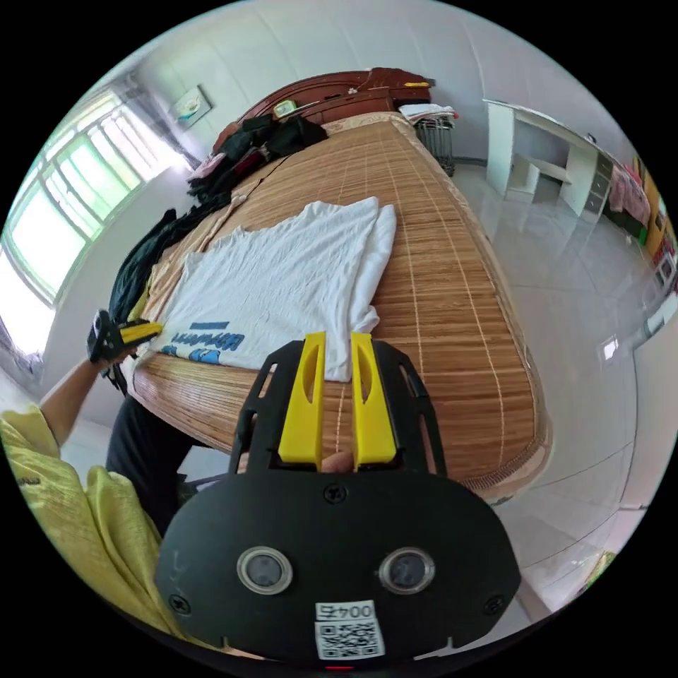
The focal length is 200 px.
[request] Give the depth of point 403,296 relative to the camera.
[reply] I'd say 0.344m.
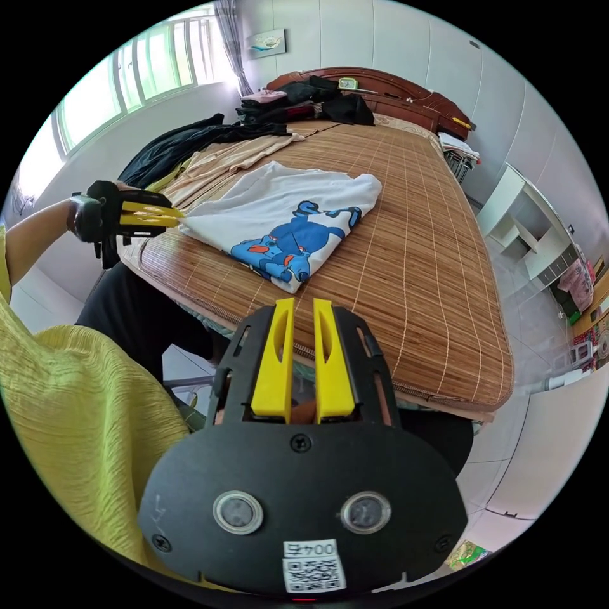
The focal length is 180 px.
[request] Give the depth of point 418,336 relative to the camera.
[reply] I'd say 0.287m.
